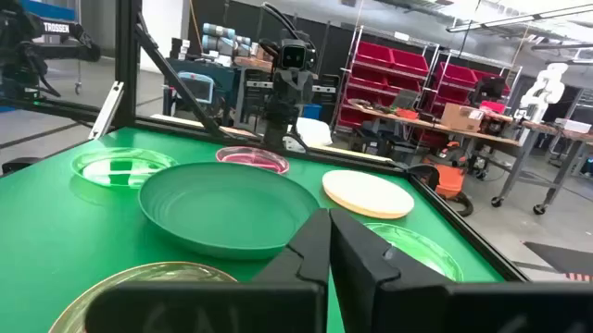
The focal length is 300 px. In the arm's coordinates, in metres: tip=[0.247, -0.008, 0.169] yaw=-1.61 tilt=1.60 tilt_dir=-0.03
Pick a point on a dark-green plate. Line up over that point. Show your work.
Dark-green plate: at (233, 209)
Where the gripper would land: below the image
Error right in the image ~ -0.076 m
Error up in the image ~ 0.311 m
Image right, in the arm's axes = (cos(yaw), sin(yaw)) = (cos(-1.61), sin(-1.61)) = (-0.039, -0.999)
Image up, in the arm's axes = (-sin(yaw), cos(yaw)) = (0.999, -0.039)
Move = error right * image right + error up * image up = -0.076 * (-0.039, -0.999) + 0.311 * (0.999, -0.039) = (0.314, 0.064) m
Target = tip + move = (0.247, -0.008) + (0.314, 0.064) = (0.561, 0.056) m
Distance to move = sqrt(0.314**2 + 0.064**2) = 0.320 m
Lined up before moving (within 0.02 m)? 0.320 >= 0.02, so no
